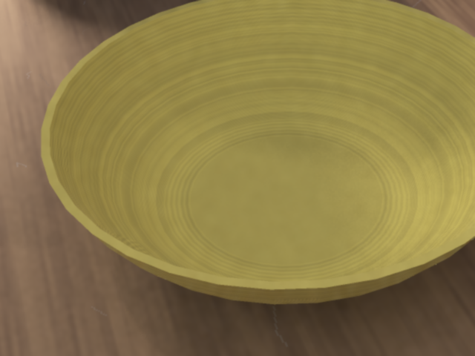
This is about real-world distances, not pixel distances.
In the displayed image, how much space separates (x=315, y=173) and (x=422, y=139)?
0.04m

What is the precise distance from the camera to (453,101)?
334 millimetres

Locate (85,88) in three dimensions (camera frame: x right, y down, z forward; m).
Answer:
(-0.059, -0.035, 0.330)

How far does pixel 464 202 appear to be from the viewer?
0.980ft

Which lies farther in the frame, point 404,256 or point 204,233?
point 204,233

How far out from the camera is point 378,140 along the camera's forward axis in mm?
350

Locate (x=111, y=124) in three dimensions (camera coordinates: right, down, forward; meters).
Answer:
(-0.049, -0.021, 0.336)

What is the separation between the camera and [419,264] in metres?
0.24

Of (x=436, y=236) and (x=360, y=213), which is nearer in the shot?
(x=436, y=236)

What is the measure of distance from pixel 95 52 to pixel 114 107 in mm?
23

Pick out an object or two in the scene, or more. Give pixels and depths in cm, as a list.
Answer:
- bowl [272, 146]: 35.4 cm

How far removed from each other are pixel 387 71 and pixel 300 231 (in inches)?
3.37

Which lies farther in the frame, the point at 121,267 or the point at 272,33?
the point at 272,33

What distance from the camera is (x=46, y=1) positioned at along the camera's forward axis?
46.6 cm

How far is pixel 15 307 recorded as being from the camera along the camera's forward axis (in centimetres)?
30.0

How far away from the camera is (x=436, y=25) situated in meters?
0.34

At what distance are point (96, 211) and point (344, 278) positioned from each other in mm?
95

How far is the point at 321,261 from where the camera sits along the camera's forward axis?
0.30m
